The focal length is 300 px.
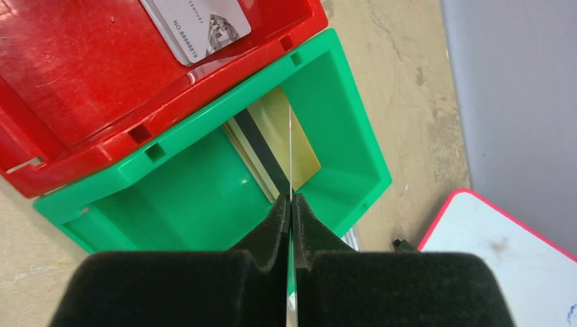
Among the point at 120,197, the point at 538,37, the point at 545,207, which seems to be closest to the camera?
the point at 120,197

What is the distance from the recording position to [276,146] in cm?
24.0

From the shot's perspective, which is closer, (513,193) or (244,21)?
(244,21)

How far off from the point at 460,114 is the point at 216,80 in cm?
40.5

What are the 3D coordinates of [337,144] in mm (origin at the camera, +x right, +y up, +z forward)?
(34, 18, 230)

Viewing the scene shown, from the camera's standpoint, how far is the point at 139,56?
186 mm

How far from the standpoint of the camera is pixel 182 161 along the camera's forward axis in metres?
0.209

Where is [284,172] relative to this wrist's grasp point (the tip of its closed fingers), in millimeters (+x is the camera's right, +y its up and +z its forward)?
(-6, 12, 99)

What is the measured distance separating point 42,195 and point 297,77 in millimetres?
165

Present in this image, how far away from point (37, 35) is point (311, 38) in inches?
5.87

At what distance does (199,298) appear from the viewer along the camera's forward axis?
3.1 centimetres

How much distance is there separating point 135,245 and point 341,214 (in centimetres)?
12.9

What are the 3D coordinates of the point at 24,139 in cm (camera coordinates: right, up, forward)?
(-11.9, 1.3, 12.9)

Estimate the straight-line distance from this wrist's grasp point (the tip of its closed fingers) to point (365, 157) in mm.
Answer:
88

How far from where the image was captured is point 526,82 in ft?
1.206

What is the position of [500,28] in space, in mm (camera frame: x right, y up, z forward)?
(255, 173, 360)

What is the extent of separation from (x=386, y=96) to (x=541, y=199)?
304 millimetres

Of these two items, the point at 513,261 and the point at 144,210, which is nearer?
the point at 144,210

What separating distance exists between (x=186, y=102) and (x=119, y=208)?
3.81 inches

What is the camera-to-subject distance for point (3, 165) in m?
0.133

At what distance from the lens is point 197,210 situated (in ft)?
0.721

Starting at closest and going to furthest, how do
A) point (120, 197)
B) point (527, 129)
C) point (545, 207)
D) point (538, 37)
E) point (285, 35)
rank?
point (285, 35) → point (120, 197) → point (538, 37) → point (527, 129) → point (545, 207)

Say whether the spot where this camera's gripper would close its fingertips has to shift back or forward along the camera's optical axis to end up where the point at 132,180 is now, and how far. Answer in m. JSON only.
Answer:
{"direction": "back", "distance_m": 0.026}

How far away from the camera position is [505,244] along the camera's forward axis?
0.357 meters

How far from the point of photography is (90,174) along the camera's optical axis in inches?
4.93

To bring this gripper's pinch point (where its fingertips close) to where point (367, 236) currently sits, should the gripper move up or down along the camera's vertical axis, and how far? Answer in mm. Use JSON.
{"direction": "down", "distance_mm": 61}

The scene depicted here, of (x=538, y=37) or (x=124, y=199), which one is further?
(x=538, y=37)
